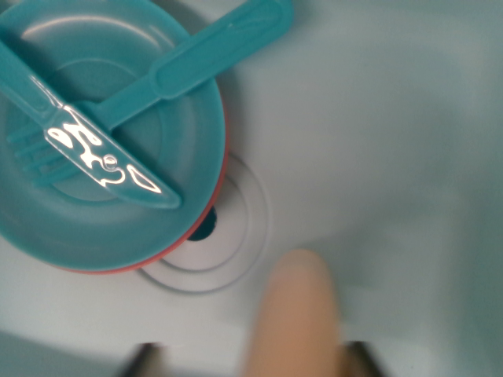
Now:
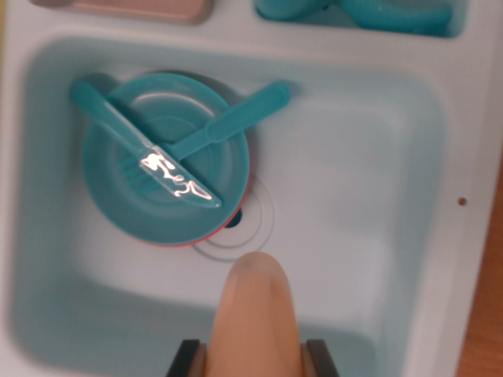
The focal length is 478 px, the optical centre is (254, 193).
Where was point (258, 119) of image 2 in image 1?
[239, 58]
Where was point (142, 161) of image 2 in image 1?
[49, 131]
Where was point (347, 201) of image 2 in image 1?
[386, 196]
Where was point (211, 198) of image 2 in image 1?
[163, 192]
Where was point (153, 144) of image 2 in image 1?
[66, 103]
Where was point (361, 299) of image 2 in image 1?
[409, 354]
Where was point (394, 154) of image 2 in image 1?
[466, 117]
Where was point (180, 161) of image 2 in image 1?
[111, 131]
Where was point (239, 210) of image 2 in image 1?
[211, 210]
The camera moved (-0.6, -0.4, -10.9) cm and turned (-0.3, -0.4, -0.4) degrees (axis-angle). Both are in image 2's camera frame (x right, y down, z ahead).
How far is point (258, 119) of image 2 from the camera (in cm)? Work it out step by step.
Same point in image 1: (239, 58)
Lens distortion: small
Corrected for the turn = (239, 58) rotated by (0.3, 0.4, 0.4) degrees = (243, 55)
Shift in y = 55 − 119 = -64 px
Pixels from centre = 55 − 193 = -138 px
Depth = (focal length × move down − pixels from centre × move ahead) / shift = (478 × (-0.4) − (-138) × (-10.9)) / (-64) = (-191.2 − 1504.2) / (-64) = -1695.4 / (-64) = 26.5 cm
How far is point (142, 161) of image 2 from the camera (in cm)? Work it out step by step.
Same point in image 1: (49, 131)
Lens distortion: small
Corrected for the turn = (49, 131) rotated by (0.3, 0.4, 0.4) degrees = (53, 127)
Shift in x = 53 − 142 = -89 px
Pixels from centre = 53 − 254 = -201 px
Depth = (focal length × move right − pixels from centre × move ahead) / shift = (478 × (-0.6) − (-201) × (-10.9)) / (-89) = (-286.8 − 2190.9) / (-89) = -2477.7 / (-89) = 27.8 cm
